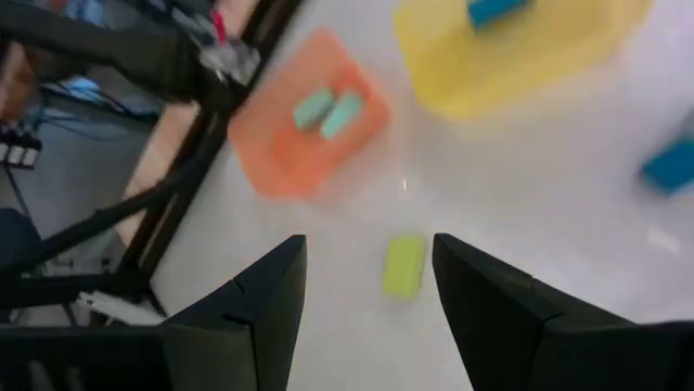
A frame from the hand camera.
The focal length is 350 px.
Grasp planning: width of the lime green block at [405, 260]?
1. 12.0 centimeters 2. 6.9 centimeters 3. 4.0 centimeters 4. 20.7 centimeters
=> 3
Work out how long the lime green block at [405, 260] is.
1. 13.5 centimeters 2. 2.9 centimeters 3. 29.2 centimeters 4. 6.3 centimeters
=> 4
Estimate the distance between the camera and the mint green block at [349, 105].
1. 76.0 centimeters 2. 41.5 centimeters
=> 2
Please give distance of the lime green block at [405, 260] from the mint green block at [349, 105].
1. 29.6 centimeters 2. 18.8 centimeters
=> 2
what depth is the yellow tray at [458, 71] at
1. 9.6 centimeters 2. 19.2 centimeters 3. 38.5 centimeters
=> 3
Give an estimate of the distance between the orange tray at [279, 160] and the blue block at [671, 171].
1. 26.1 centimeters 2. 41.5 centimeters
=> 2
